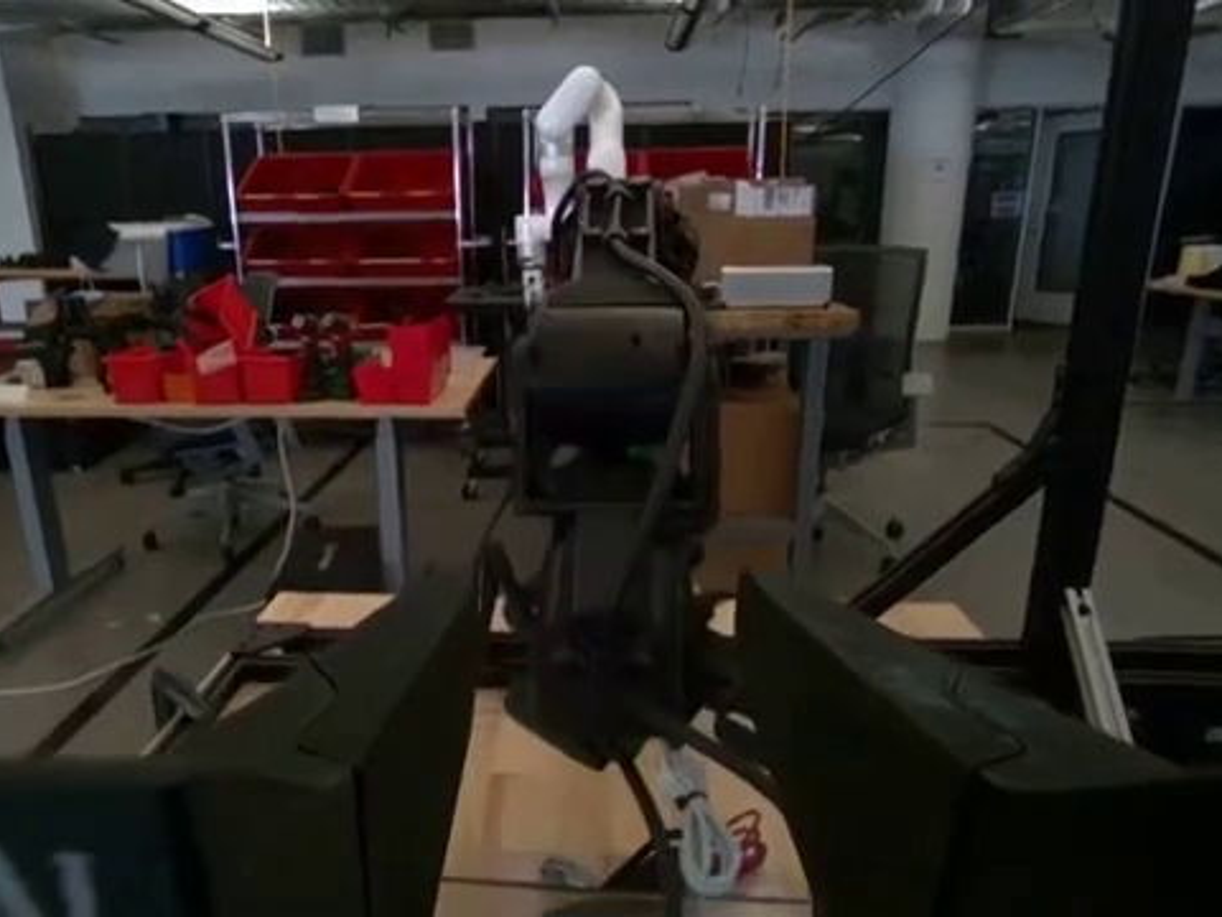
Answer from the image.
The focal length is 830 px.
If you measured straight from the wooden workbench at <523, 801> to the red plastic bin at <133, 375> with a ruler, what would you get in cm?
208.1cm
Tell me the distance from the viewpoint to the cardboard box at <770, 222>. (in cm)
251.5cm
